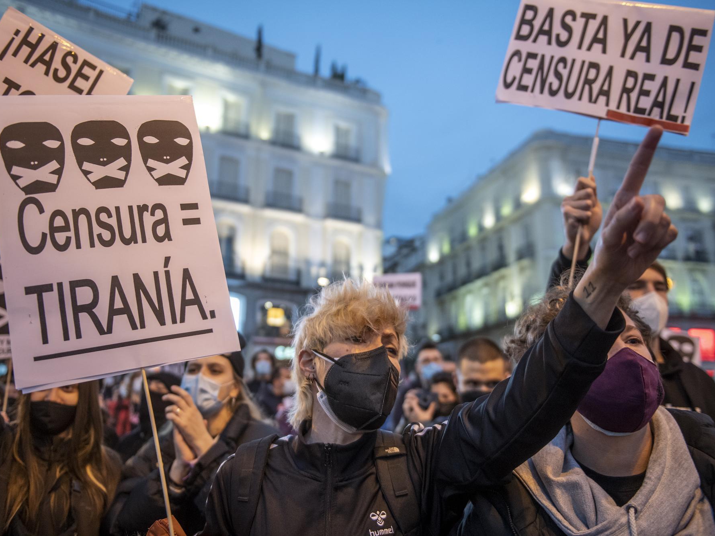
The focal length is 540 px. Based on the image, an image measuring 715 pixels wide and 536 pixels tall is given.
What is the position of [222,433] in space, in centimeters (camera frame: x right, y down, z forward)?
(-74, 90, 293)

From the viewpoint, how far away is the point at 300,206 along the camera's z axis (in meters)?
28.3

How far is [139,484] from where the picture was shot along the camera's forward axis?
268cm

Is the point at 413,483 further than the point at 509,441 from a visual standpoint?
Yes

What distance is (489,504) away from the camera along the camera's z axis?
189 centimetres

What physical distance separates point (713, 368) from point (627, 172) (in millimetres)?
31654

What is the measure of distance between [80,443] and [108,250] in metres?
1.29

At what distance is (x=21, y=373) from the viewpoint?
1.89 meters

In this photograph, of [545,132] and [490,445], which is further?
[545,132]

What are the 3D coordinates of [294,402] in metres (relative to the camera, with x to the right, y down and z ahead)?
(-0.28, 0.60, 2.40)

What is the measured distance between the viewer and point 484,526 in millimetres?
1856

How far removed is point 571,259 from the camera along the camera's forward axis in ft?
9.33

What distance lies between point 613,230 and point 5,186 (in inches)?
83.0

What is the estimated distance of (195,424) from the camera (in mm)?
2685

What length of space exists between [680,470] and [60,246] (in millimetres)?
2338

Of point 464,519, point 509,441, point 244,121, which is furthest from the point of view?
point 244,121

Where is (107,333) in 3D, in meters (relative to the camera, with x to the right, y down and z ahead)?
(-0.94, 0.25, 2.01)

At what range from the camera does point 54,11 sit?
2365cm

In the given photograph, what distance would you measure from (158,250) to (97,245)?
224 millimetres

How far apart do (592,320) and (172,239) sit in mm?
1545

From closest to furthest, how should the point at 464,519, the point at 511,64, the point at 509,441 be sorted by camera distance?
the point at 509,441 < the point at 464,519 < the point at 511,64

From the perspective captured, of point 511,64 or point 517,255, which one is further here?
point 517,255

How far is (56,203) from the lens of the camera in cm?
206
